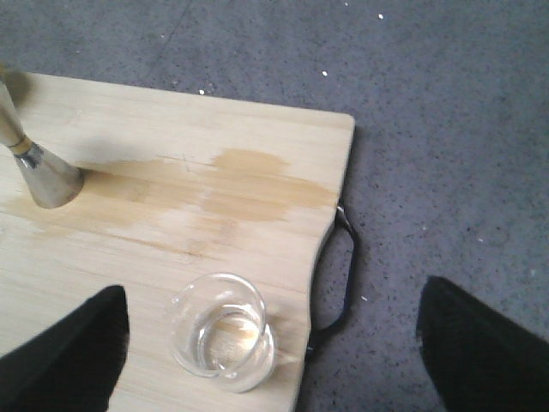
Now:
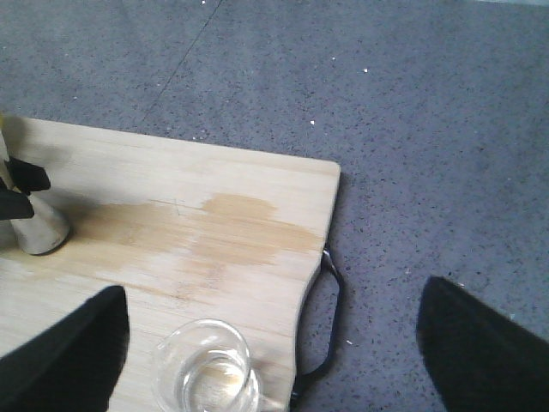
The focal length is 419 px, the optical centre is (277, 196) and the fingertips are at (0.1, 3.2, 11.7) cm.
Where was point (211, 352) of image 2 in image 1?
[226, 306]
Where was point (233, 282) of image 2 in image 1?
[246, 239]
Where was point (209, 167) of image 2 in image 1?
[218, 122]
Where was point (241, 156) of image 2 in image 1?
[251, 110]
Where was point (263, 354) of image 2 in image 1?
[278, 309]
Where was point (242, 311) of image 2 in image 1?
[255, 267]
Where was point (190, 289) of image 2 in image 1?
[202, 246]
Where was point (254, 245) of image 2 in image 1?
[266, 202]
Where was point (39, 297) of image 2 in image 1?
[53, 254]
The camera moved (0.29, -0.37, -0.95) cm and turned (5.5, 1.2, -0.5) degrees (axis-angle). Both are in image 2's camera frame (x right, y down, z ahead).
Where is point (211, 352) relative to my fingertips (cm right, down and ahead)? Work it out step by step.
Match in image 1: (226, 306)
Lens distortion: small
With the camera's turn undone = (226, 306) rotated by (-5.5, -1.2, 0.5) degrees = (214, 350)
Disparity in x = 214 − 211 = 3 px, too small to triangulate
Depth by eye ≈ 26.7 cm
Right of the camera = (x − centre x) × depth / focal length = (211 − 277) × 26.7 / 419 = -4.2 cm
Down from the camera = (y − centre y) × depth / focal length = (352 − 196) × 26.7 / 419 = 9.9 cm
From the fingertips = (right, down, depth) − fingertips = (-4.2, 9.9, 26.7) − (0.1, 3.2, 11.7) = (-4.3, 6.7, 15.0) cm
Between the fingers? no
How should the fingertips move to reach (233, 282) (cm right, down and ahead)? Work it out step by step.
Match in image 1: (246, 239)
Lens distortion: small
With the camera's turn undone = (246, 239) rotated by (-5.5, -1.2, 0.5) degrees = (236, 280)
Disparity in x = 236 − 233 = 3 px, too small to triangulate
Depth by eye ≈ 29.8 cm
Right of the camera = (x − centre x) × depth / focal length = (233 − 277) × 29.8 / 419 = -3.1 cm
Down from the camera = (y − centre y) × depth / focal length = (282 − 196) × 29.8 / 419 = 6.1 cm
From the fingertips = (right, down, depth) − fingertips = (-3.1, 6.1, 29.8) − (0.1, 3.2, 11.7) = (-3.2, 2.9, 18.1) cm
Between the fingers? no
